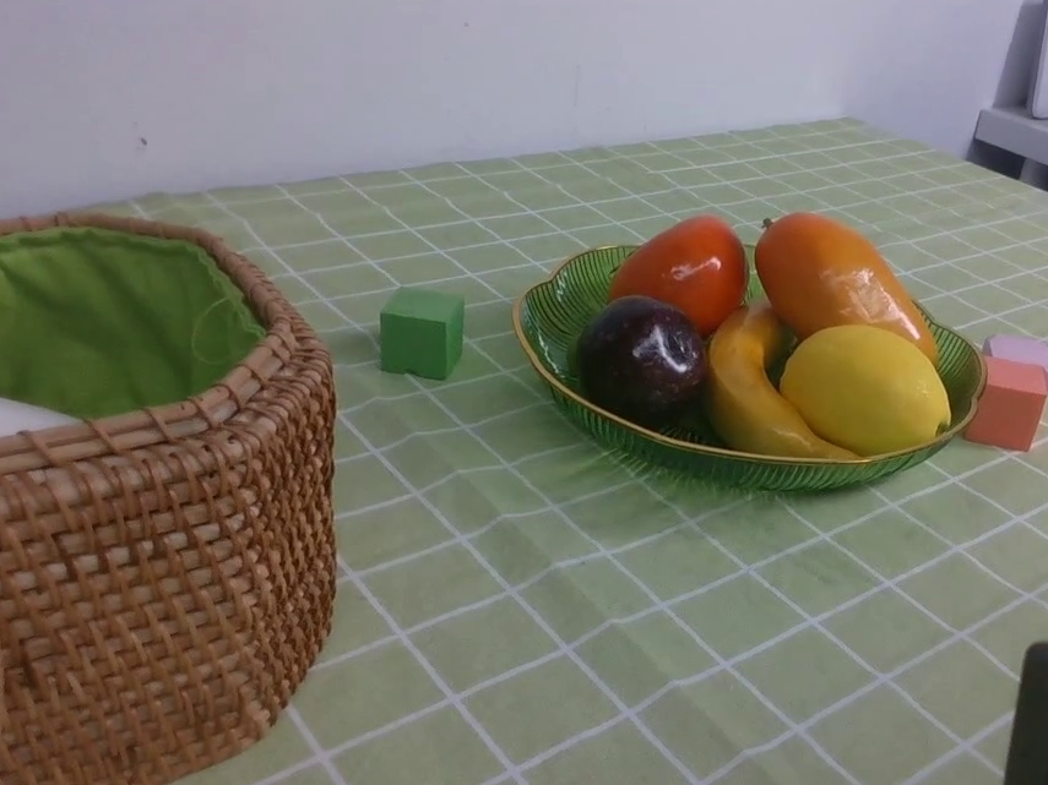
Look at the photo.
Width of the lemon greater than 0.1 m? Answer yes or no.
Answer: No.
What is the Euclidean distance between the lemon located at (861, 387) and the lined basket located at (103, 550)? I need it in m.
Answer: About 0.340 m.
